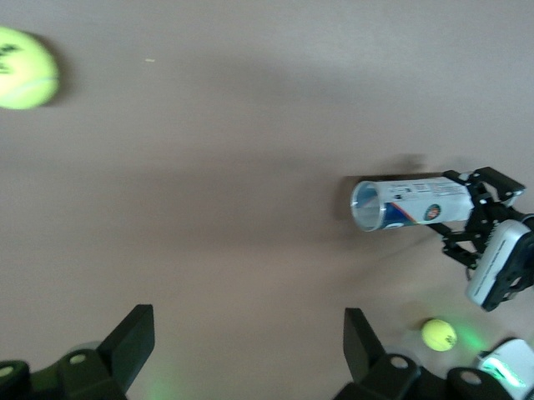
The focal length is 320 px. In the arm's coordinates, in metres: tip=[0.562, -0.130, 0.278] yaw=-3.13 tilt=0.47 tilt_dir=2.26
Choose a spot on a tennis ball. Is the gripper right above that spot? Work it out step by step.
Tennis ball: pixel (28, 68)
Spot straight below the gripper: (192, 160)
Offset right in the image ~ -0.134 m
Offset up in the image ~ 0.117 m
Image right, in the arm's axes = (cos(yaw), sin(yaw)) = (cos(-3.13), sin(-3.13)) = (-1.000, -0.012)
Image up, in the arm's axes = (-sin(yaw), cos(yaw)) = (0.012, -1.000)
Move = offset right * image right + offset up * image up = -0.134 * (-1.000, -0.012) + 0.117 * (0.012, -1.000) = (0.135, -0.115) m
Target = tip + move = (0.562, -0.130) + (0.135, -0.115) = (0.697, -0.245) m
Distance to move = sqrt(0.135**2 + (-0.115)**2) = 0.177 m
Lined up (within 0.02 m)? 0.177 >= 0.02, so no
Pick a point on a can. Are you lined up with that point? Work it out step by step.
Can: pixel (386, 204)
Spot straight below the gripper: (192, 160)
Offset right in the image ~ 0.236 m
Offset up in the image ~ -0.061 m
Image right, in the arm's axes = (cos(yaw), sin(yaw)) = (cos(-3.13), sin(-3.13)) = (-1.000, -0.012)
Image up, in the arm's axes = (-sin(yaw), cos(yaw)) = (0.012, -1.000)
Move = offset right * image right + offset up * image up = 0.236 * (-1.000, -0.012) + (-0.061) * (0.012, -1.000) = (-0.237, 0.058) m
Target = tip + move = (0.562, -0.130) + (-0.237, 0.058) = (0.325, -0.072) m
Distance to move = sqrt((-0.237)**2 + 0.058**2) = 0.244 m
Lined up (within 0.02 m)? 0.244 >= 0.02, so no
